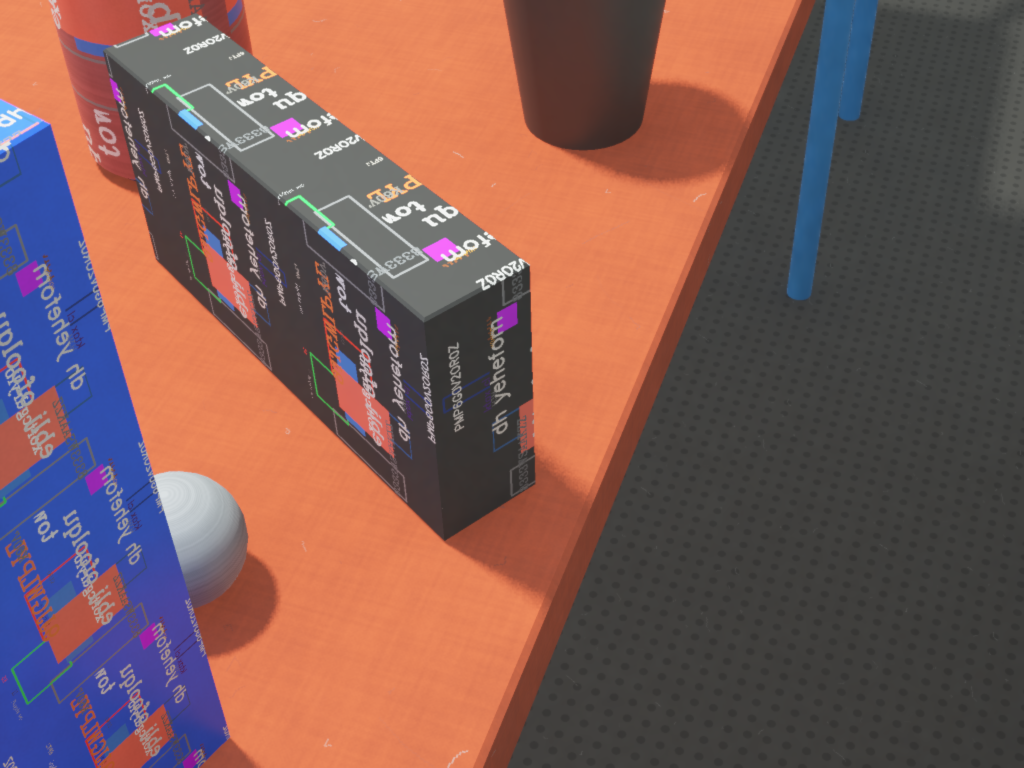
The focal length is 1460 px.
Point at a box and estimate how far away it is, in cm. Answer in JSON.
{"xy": [334, 270], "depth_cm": 41.1}
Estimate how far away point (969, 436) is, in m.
1.527
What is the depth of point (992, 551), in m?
1.416
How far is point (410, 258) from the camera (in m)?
0.397
